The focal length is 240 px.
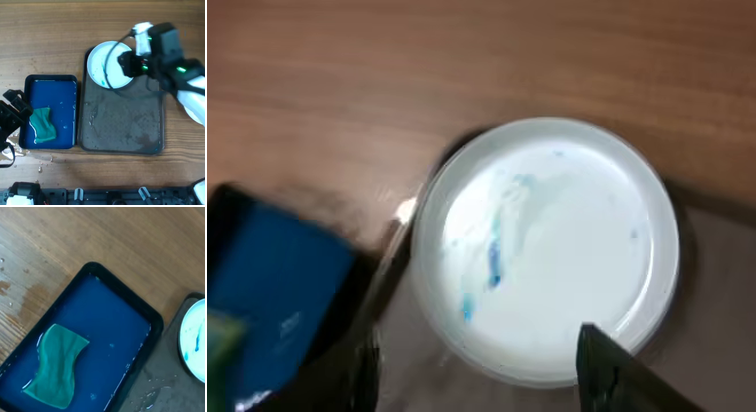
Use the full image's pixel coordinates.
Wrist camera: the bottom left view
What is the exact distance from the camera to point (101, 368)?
41.2 cm

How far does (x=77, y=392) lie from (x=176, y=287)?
12.03 inches

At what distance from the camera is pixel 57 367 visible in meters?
0.373

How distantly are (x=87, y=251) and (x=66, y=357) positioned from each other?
206mm

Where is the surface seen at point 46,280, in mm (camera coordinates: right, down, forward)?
(-97, -51, 416)

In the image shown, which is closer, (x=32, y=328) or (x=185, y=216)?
(x=32, y=328)

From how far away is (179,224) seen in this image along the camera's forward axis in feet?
1.852

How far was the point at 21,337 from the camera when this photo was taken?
1.250 feet

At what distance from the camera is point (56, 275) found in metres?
0.425

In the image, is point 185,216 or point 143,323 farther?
point 185,216

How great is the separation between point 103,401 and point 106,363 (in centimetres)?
6.3

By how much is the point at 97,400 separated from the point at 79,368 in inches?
2.43

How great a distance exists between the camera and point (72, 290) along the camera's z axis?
1.400ft

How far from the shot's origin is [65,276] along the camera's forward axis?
0.430 metres

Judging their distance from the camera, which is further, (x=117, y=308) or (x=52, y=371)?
(x=117, y=308)

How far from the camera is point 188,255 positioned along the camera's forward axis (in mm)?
550

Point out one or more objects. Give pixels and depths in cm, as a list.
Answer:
- blue tray [93,342]: 41.8 cm

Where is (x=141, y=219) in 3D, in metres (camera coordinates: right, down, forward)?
(0.089, -0.204, 0.526)
